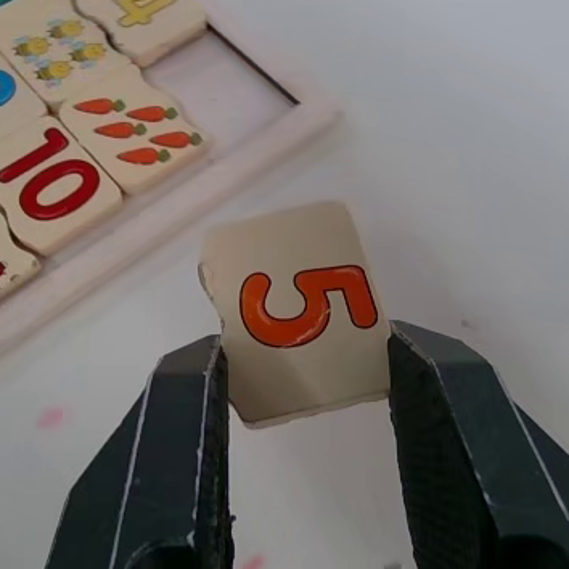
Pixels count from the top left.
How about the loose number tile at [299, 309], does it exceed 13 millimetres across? yes
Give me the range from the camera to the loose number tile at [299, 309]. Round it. 10 centimetres
